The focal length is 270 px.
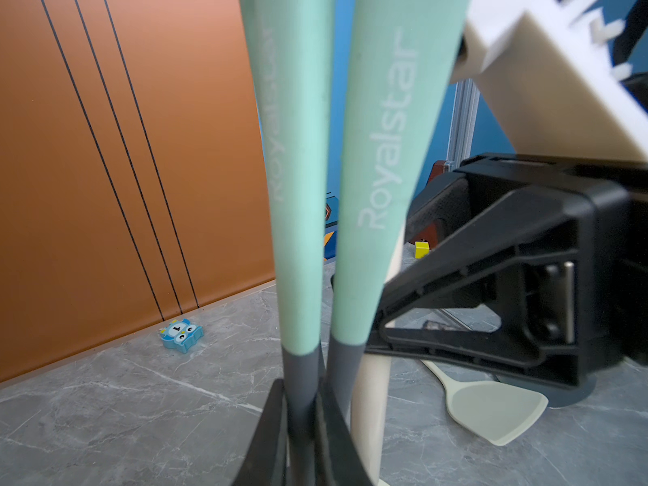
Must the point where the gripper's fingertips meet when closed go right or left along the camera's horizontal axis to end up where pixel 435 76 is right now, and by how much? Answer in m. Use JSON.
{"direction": "right", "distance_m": 0.026}

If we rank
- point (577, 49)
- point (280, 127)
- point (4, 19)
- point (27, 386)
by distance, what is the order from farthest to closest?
point (27, 386), point (4, 19), point (577, 49), point (280, 127)

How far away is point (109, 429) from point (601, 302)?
0.514m

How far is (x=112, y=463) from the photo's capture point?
32.1 centimetres

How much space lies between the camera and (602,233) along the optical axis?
8.9 centimetres

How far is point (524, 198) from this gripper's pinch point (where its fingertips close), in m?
0.099

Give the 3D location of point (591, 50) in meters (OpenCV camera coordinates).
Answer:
(0.083, -0.056, 0.090)

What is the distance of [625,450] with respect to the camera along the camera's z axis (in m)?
0.333

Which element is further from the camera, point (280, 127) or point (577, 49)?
point (577, 49)

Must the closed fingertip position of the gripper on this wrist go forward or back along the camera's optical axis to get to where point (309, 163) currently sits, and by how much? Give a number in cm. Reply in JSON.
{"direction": "back", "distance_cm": 4.1}

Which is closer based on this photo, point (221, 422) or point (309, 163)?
point (309, 163)

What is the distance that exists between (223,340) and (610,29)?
532mm

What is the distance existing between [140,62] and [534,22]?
512 millimetres

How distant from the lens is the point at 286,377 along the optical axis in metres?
0.081

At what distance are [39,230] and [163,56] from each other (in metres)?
0.328

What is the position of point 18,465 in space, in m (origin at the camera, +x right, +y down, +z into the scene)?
(-0.389, 0.266, 0.318)

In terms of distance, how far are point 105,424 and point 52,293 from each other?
0.242 meters

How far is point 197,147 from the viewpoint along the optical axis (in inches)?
18.95

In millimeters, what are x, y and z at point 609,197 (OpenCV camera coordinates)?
(85, -13, 88)

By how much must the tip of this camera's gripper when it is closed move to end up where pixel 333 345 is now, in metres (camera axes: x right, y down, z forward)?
(0.010, -0.021, -0.015)

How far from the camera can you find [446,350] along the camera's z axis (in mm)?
114

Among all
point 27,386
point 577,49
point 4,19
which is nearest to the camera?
point 577,49

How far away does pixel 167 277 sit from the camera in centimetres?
53.6

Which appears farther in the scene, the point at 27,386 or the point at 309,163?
the point at 27,386

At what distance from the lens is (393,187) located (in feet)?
0.179

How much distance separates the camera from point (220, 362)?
0.447 metres

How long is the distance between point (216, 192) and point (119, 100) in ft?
0.660
